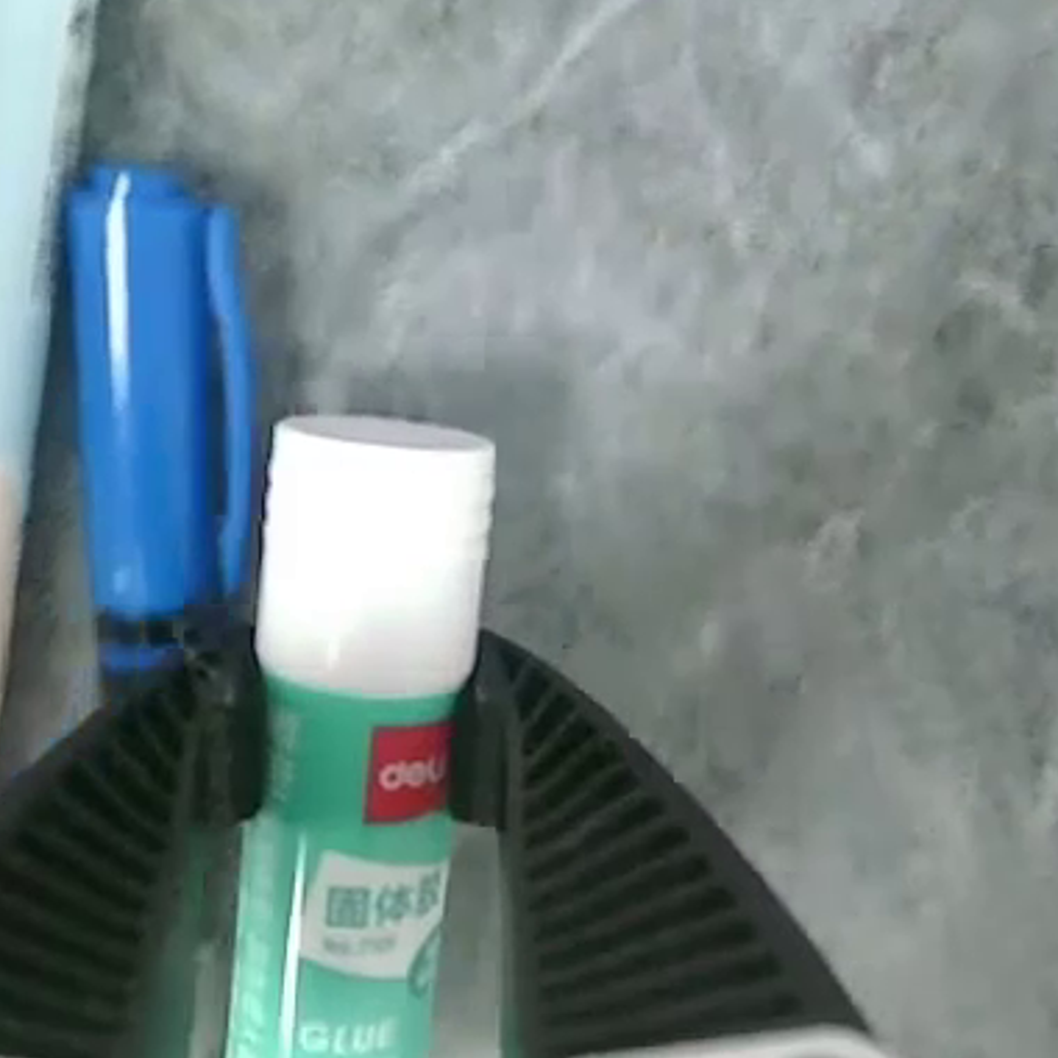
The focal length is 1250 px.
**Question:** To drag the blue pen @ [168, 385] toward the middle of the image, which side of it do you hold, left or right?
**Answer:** right

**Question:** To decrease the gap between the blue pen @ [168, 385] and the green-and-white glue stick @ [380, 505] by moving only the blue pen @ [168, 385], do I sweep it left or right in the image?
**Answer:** right

